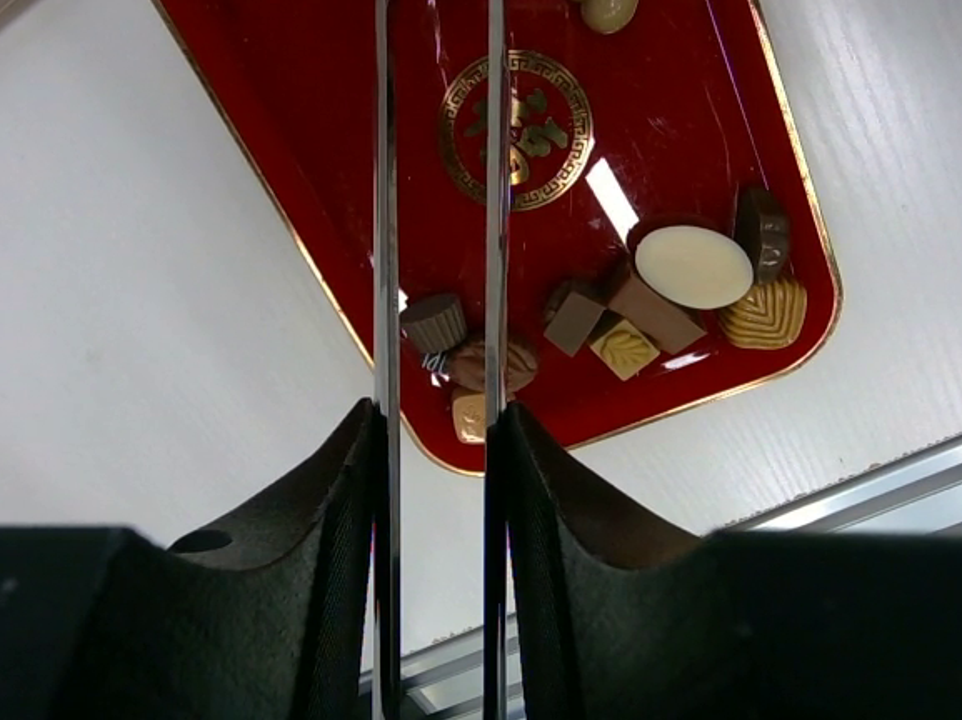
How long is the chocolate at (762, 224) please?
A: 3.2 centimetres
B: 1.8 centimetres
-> A
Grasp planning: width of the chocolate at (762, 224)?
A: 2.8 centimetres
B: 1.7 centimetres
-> B
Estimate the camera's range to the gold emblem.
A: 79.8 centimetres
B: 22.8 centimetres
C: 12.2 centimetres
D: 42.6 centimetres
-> B
